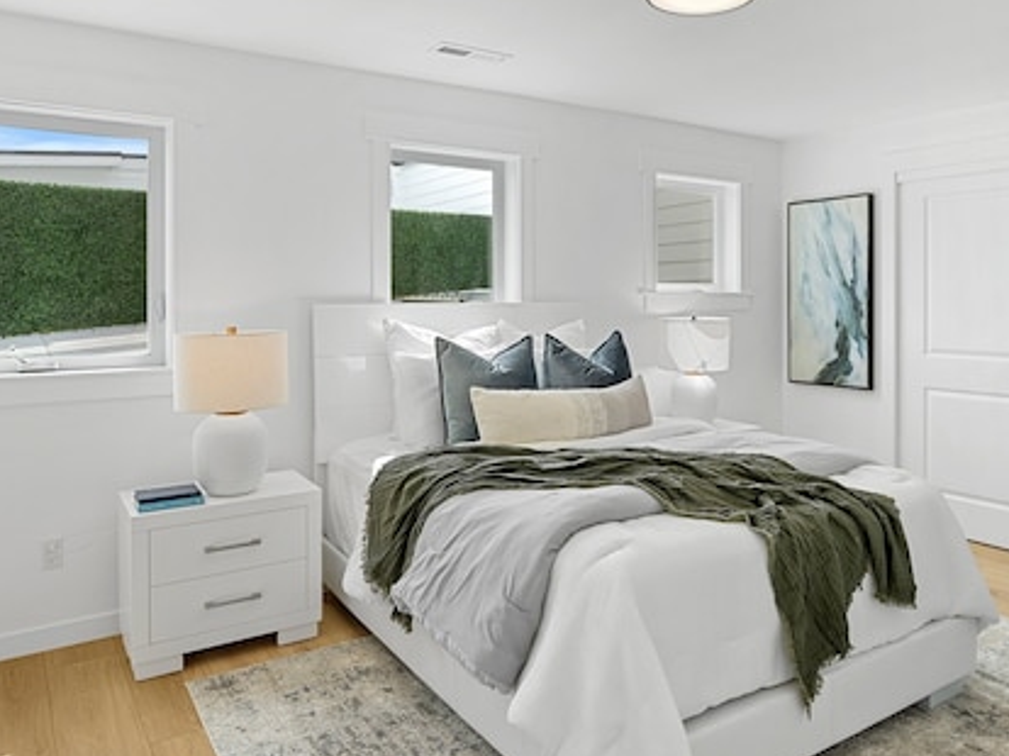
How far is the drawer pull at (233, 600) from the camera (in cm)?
303.5
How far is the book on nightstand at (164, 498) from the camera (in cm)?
309.9
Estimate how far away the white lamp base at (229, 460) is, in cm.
311.9
